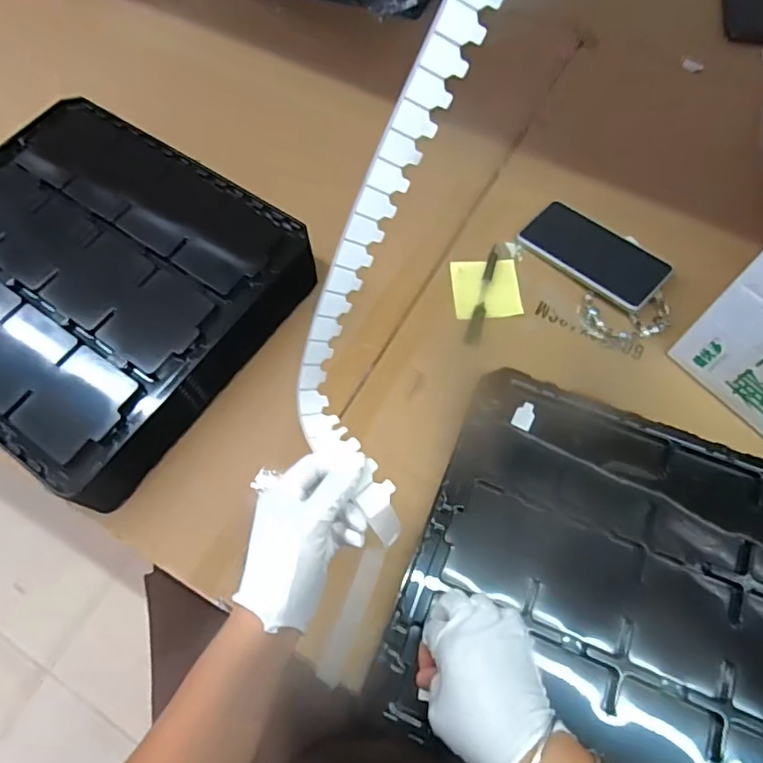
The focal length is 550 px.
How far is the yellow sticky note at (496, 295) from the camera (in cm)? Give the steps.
Edge pixels: (451, 289), (519, 290)
Real size across the line of sight ≈ 7.9 cm
Size in pixels = √((519 - 451)² + (290 - 289)²) = 68 px
Distance from the camera = focal length · real size / size in pixels = 550 · 7.9 / 68 = 63.9 cm
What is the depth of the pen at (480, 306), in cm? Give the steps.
Edge pixels: (496, 245), (468, 344)
Real size across the line of sight ≈ 11.9 cm
Size in pixels = √((496 - 468)² + (344 - 245)²) = 103 px
Distance from the camera = focal length · real size / size in pixels = 550 · 11.9 / 103 = 63.5 cm
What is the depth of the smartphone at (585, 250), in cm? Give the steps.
Edge pixels: (531, 219), (656, 293)
Real size across the line of sight ≈ 16.8 cm
Size in pixels = √((656 - 531)² + (293 - 219)²) = 145 px
Distance from the camera = focal length · real size / size in pixels = 550 · 16.8 / 145 = 63.7 cm
